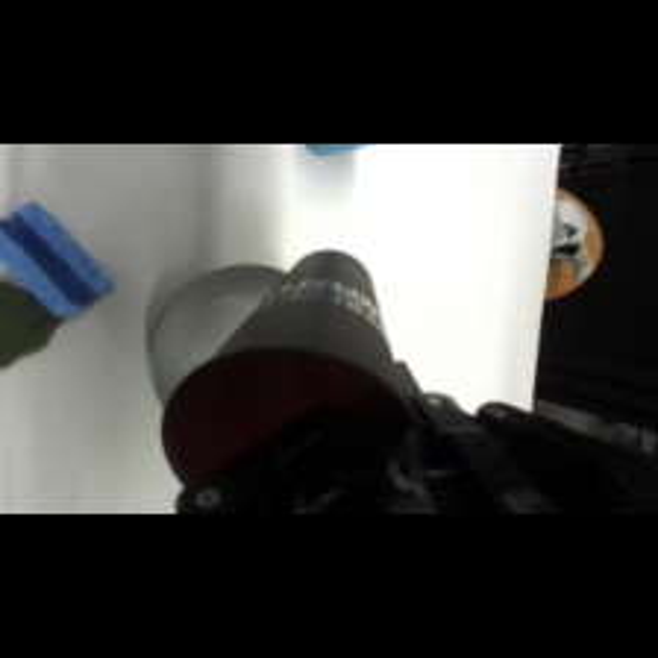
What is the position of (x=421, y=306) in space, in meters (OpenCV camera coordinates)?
(0.129, -0.038, 0.503)

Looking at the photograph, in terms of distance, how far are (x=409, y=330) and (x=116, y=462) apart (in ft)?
1.24

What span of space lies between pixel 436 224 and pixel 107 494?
1.644 feet

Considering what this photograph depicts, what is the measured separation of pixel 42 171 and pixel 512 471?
1.243ft

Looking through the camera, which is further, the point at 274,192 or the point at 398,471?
the point at 274,192

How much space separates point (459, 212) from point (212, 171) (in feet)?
1.14

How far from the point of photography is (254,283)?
1.150 feet

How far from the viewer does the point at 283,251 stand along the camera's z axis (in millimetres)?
394

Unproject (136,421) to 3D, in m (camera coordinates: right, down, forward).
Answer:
(-0.188, 0.086, 0.345)

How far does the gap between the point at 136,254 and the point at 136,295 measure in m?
0.04

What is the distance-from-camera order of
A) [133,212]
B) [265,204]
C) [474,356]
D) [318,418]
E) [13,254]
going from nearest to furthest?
[318,418] < [13,254] < [133,212] < [265,204] < [474,356]

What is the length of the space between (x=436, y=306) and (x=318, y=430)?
448mm

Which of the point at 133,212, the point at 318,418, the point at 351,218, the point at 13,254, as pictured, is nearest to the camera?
the point at 318,418

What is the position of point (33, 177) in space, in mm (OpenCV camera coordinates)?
(-237, -125, 284)

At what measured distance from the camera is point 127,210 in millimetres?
318

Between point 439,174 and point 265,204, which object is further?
point 439,174

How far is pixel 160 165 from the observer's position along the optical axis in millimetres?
326

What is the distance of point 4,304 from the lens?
268mm

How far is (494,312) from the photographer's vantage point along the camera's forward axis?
0.58 m

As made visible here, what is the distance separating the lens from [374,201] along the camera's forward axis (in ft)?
1.45

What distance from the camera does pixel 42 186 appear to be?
0.944 ft

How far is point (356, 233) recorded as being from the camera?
0.44 metres
